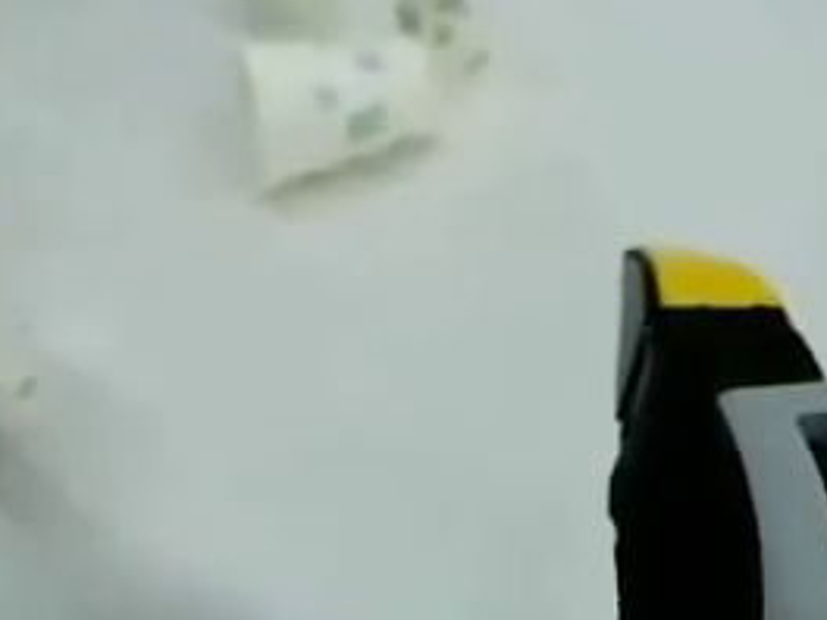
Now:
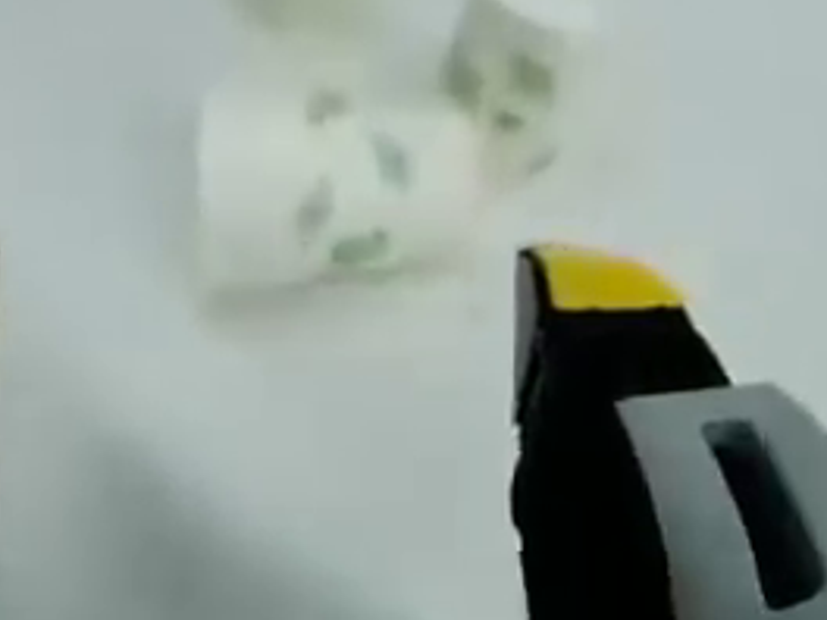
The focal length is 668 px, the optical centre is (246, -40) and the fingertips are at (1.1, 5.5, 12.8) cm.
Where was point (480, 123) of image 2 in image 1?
[427, 45]
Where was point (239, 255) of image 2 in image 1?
[293, 146]
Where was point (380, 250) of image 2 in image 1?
[380, 126]
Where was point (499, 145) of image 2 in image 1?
[442, 55]
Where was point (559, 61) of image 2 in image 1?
out of view
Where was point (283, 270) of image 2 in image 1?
[319, 147]
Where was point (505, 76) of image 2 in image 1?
[432, 6]
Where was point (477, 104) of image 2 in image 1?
[422, 33]
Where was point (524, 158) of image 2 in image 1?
[462, 60]
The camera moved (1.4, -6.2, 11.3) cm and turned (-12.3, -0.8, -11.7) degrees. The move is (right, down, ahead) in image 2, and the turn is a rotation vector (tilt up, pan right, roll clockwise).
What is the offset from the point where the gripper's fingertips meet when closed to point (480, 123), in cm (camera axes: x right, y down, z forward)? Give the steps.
In image 1: (427, 45)
Lens distortion: large, but it mostly cancels out here
With the camera's turn undone = (427, 45) rotated by (12.3, 0.8, 11.7) degrees = (429, -62)
Shift in y = -62 − 123 = -185 px
Pixels from centre = -62 − (-40) = -22 px
Depth = (focal length × move down − pixels from centre × move ahead) ÷ shift = (668 × (-6.2) − (-22) × 11.3) ÷ (-185) = (-4141.6 − (-248.6)) ÷ (-185) = -3893 ÷ (-185) = 21.0 cm
Right of the camera ≈ 7.9 cm
Down from the camera ≈ 5.5 cm
Offset = (right, down, depth) − fingertips = (7.9, 5.5, 21.0) − (1.1, 5.5, 12.8) = (6.8, 0.0, 8.2) cm
Between the fingers? no
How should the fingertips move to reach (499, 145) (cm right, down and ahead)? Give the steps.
In image 1: (442, 55)
Lens distortion: large, but it mostly cancels out here
With the camera's turn undone = (442, 55) rotated by (12.3, 0.8, 11.7) degrees = (441, -50)
Shift in y = -50 − 145 = -195 px
Pixels from centre = -50 − (-40) = -10 px
Depth = (focal length × move down − pixels from centre × move ahead) ÷ shift = (668 × (-6.2) − (-10) × 11.3) ÷ (-195) = (-4141.6 − (-113)) ÷ (-195) = -4028.6 ÷ (-195) = 20.7 cm
Right of the camera ≈ 8.5 cm
Down from the camera ≈ 6.2 cm
Offset = (right, down, depth) − fingertips = (8.5, 6.2, 20.7) − (1.1, 5.5, 12.8) = (7.4, 0.7, 7.9) cm
Between the fingers? no
